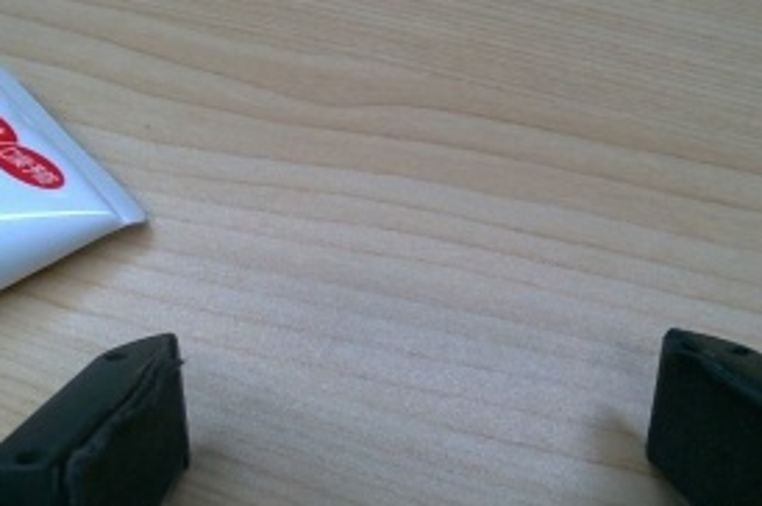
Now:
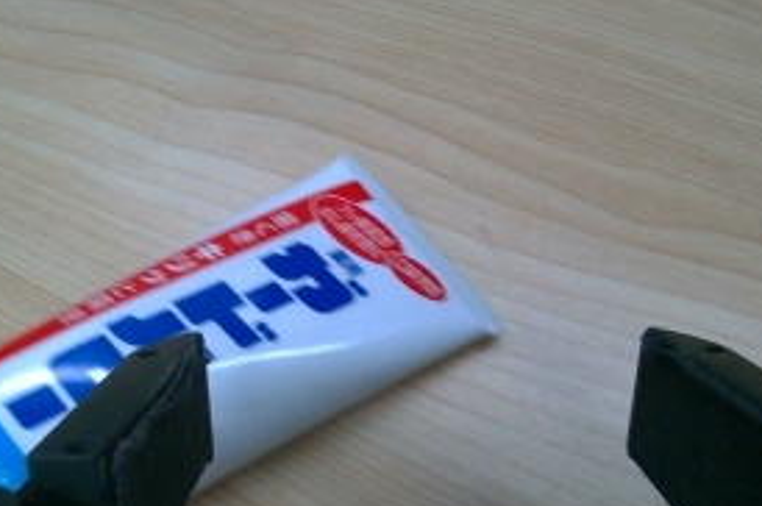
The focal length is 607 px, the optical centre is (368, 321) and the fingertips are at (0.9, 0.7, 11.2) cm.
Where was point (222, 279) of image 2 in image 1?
out of view
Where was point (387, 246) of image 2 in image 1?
out of view
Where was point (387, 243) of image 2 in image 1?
out of view
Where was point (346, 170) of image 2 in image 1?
out of view
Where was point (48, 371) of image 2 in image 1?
out of view
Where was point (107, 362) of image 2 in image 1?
out of view
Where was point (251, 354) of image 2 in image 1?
out of view
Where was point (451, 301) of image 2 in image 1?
[71, 189]
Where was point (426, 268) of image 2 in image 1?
[44, 157]
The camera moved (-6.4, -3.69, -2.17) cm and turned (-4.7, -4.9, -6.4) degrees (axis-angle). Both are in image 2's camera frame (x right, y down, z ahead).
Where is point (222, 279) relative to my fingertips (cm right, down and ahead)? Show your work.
In image 1: out of view, so can't triangulate
Estimated depth: about 13.2 cm
Right of the camera = (x - centre x) * depth / focal length = (222 - 368) * 13.2 / 607 = -3.2 cm
Down from the camera = (y - centre y) * depth / focal length = (279 - 321) * 13.2 / 607 = -0.9 cm
From the fingertips = (right, down, depth) - fingertips = (-3.2, -0.9, 13.2) - (0.9, 0.7, 11.2) = (-4.1, -1.6, 2.0) cm
Is that point where the fingertips would close? no
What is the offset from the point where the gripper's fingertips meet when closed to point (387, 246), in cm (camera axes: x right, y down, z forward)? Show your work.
In image 1: out of view, so can't triangulate
Estimated depth: about 14.4 cm
Right of the camera = (x - centre x) * depth / focal length = (387 - 368) * 14.4 / 607 = 0.5 cm
Down from the camera = (y - centre y) * depth / focal length = (246 - 321) * 14.4 / 607 = -1.8 cm
From the fingertips = (right, down, depth) - fingertips = (0.5, -1.8, 14.4) - (0.9, 0.7, 11.2) = (-0.4, -2.5, 3.2) cm
Is that point where the fingertips would close? no
